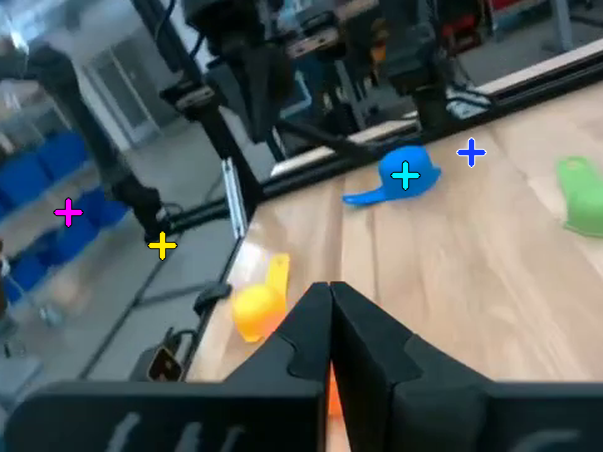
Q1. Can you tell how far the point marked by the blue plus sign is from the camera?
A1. About 593 mm

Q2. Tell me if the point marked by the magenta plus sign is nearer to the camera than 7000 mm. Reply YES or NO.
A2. YES

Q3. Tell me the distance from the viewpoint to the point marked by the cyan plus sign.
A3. About 553 mm

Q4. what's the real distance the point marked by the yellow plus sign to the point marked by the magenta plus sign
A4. About 915 mm

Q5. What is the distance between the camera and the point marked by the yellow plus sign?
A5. About 3197 mm

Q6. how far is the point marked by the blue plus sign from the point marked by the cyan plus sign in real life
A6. About 118 mm

